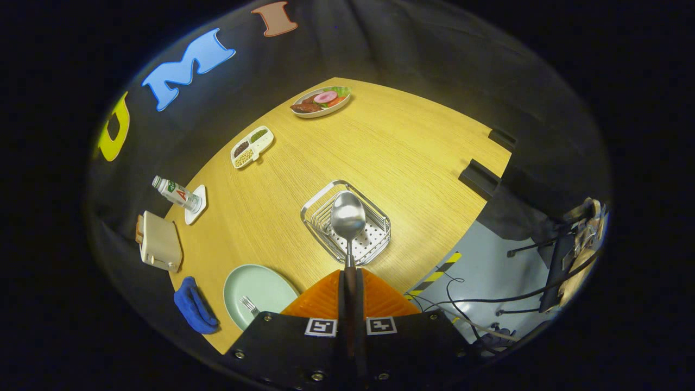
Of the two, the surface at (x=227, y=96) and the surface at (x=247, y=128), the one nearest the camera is the surface at (x=227, y=96).
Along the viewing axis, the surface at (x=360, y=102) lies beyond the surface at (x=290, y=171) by 0.100 m.
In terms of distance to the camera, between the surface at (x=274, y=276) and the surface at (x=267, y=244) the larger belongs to the surface at (x=267, y=244).
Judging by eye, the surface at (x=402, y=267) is 0.221 m from the camera.
